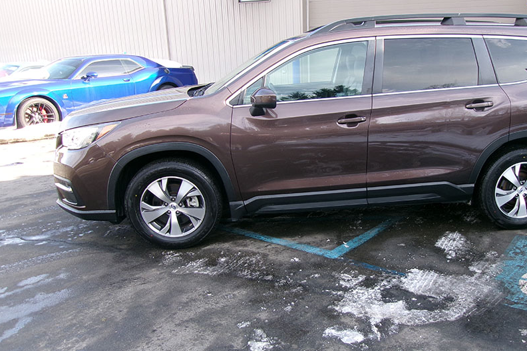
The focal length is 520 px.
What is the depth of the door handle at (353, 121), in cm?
403.1
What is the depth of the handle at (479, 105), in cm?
414.6
